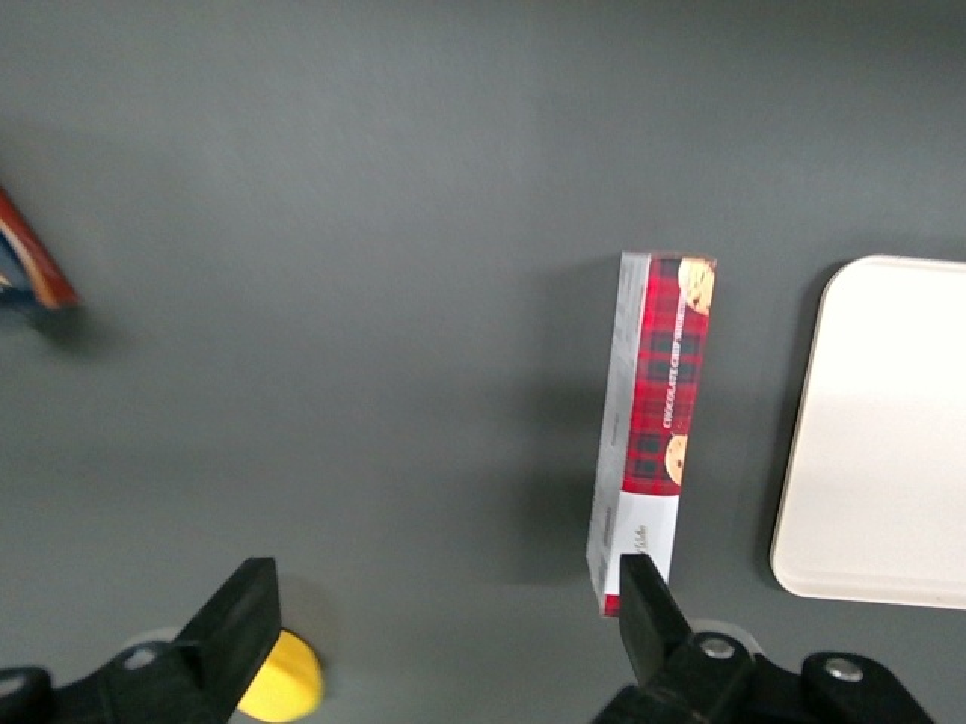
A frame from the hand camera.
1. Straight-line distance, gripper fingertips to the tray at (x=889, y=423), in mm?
Measured at the fingertips, my distance to the tray at (x=889, y=423) is 432 millimetres.
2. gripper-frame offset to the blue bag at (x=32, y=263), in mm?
The hand-frame displacement from the fingertips to the blue bag at (x=32, y=263) is 288 millimetres left, 85 millimetres up and 241 millimetres forward.
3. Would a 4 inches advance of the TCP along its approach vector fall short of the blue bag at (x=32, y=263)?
yep
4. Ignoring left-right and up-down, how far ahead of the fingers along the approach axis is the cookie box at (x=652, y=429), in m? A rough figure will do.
The along-axis distance from the fingertips to the cookie box at (x=652, y=429) works out to 0.20 metres.
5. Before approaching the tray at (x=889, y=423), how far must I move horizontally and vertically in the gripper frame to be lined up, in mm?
In the tool frame, pointing the fingers straight at the tray at (x=889, y=423) calls for a shift of 325 millimetres right and 36 millimetres down.
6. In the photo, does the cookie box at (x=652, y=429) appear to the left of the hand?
nope
